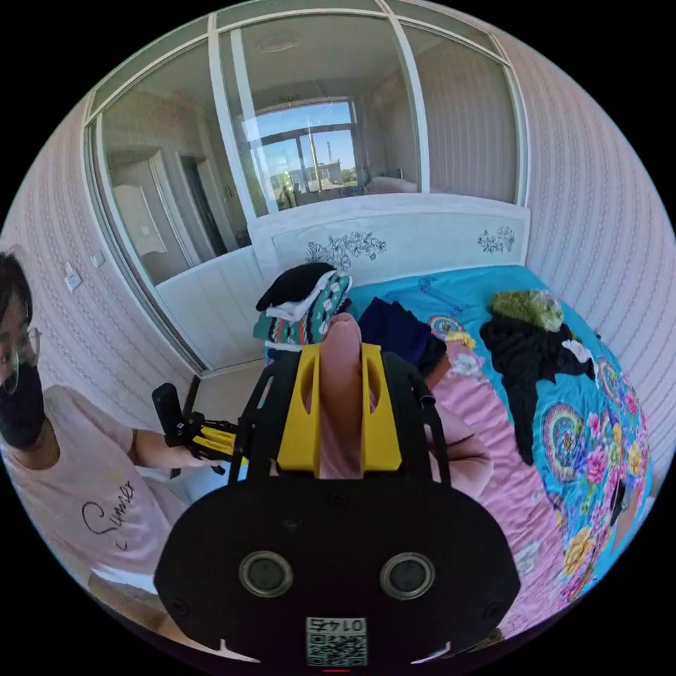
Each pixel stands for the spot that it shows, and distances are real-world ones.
[request] distance between point [266, 428] and point [483, 388]?
[reply] 824 mm
[request] How far does the camera sit from point [449, 324]?
[reply] 890 mm
[request] Okay, point [409, 182] versus point [508, 387]: which one's closer to the camera?
[reply] Point [508, 387]
